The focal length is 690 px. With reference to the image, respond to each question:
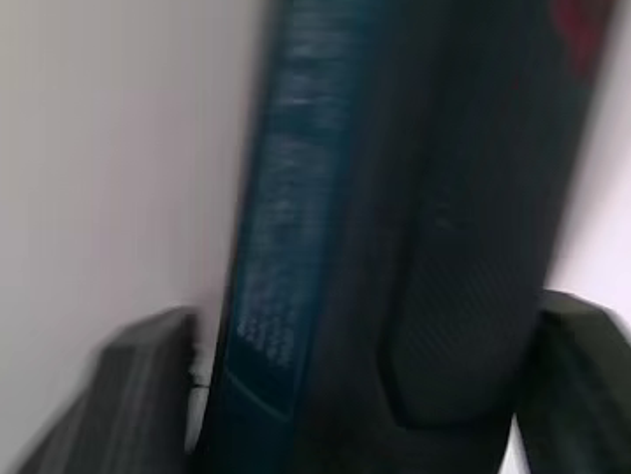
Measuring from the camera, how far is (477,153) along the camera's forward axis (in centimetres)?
6.6

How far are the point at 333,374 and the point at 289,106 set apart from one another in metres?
0.027

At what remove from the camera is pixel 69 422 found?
6.8 cm

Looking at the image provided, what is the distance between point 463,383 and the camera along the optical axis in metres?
0.073

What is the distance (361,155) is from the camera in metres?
0.064

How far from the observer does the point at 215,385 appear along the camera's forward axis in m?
0.076

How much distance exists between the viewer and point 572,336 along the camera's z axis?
7.5 centimetres

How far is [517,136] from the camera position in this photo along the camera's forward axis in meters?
0.067

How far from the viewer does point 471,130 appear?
0.215 ft

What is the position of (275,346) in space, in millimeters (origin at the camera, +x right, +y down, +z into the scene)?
(-4, 11, 70)

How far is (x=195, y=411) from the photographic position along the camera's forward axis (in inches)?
3.34

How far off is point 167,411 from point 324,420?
17 millimetres

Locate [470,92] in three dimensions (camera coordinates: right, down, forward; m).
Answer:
(0.014, -0.013, 0.065)

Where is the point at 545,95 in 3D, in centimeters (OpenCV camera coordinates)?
(2.2, -1.3, 6.8)

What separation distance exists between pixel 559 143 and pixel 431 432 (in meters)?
0.033
